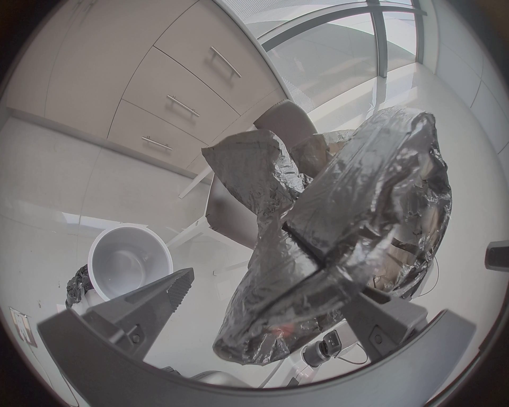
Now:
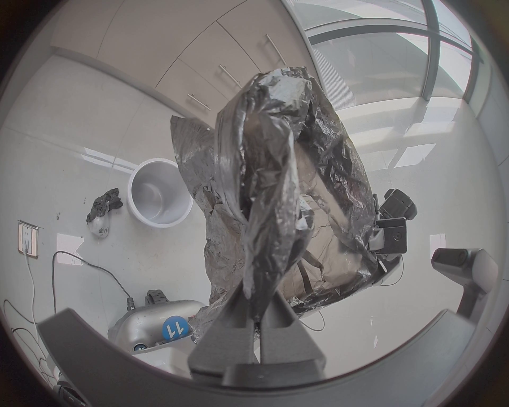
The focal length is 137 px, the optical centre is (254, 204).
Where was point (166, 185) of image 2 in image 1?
[139, 249]
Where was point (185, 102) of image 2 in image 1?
[143, 146]
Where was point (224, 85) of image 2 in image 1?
[179, 118]
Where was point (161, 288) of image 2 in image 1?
[170, 364]
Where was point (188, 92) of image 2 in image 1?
[143, 134]
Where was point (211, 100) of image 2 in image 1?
[170, 138]
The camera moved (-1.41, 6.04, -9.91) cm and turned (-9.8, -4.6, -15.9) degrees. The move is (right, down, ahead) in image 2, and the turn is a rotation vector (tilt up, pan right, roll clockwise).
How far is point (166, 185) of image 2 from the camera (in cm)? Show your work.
In image 1: (139, 249)
Lens distortion: too large to triangulate
Depth: about 53.5 cm
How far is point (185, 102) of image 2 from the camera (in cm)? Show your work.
In image 1: (143, 146)
Lens distortion: too large to triangulate
Depth: about 58.5 cm
